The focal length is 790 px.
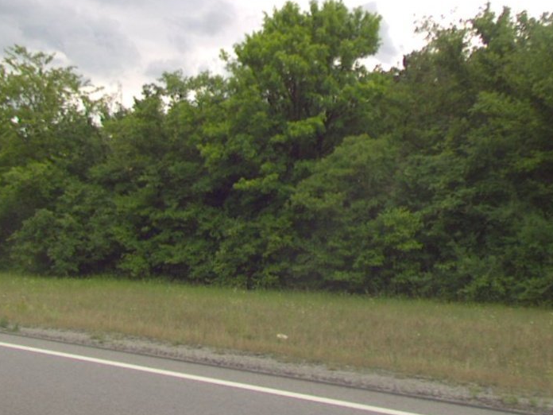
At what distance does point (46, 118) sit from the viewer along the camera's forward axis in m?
30.7

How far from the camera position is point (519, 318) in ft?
53.4

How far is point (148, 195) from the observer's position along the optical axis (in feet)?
85.4

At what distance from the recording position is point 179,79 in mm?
27273

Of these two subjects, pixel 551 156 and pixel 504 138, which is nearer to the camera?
pixel 551 156

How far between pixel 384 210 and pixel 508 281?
17.5ft

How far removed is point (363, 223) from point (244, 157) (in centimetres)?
397

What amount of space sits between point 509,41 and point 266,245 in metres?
8.75

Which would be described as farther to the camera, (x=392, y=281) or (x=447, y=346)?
(x=392, y=281)

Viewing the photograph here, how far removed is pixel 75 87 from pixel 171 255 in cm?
964

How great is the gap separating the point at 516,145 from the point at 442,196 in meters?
2.23

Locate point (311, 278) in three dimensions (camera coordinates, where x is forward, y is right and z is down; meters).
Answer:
(23.12, 0.97, 2.00)

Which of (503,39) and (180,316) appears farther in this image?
(503,39)

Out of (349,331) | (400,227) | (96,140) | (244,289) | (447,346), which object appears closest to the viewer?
(447,346)

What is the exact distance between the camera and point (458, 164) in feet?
67.5

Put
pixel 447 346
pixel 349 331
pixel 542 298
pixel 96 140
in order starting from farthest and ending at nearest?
pixel 96 140, pixel 542 298, pixel 349 331, pixel 447 346

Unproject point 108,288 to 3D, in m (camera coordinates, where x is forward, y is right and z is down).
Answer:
(24.60, -5.28, 2.45)

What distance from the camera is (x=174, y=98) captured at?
1254 inches

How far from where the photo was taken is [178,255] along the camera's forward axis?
25095 millimetres

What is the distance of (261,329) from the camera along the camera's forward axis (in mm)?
14105

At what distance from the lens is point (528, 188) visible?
20121mm

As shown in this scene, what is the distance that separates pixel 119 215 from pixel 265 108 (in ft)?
23.3

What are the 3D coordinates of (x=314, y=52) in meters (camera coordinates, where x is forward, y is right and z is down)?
(23.13, 1.07, -4.37)
